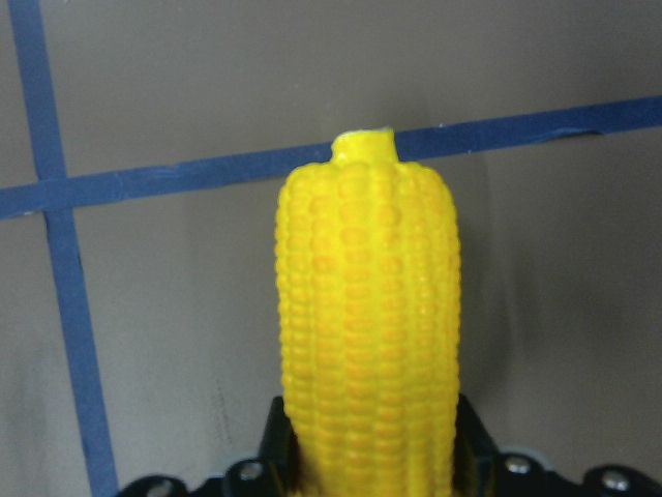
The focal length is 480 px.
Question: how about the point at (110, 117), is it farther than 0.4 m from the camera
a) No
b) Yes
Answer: a

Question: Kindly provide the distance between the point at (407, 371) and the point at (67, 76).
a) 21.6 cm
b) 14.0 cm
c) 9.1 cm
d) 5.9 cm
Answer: b

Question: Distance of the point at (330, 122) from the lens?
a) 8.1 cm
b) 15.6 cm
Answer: b

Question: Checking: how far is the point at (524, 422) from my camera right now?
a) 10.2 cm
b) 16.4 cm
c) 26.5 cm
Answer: b

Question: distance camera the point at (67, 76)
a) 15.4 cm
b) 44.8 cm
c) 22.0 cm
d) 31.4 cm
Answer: a

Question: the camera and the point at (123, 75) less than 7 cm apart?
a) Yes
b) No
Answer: b

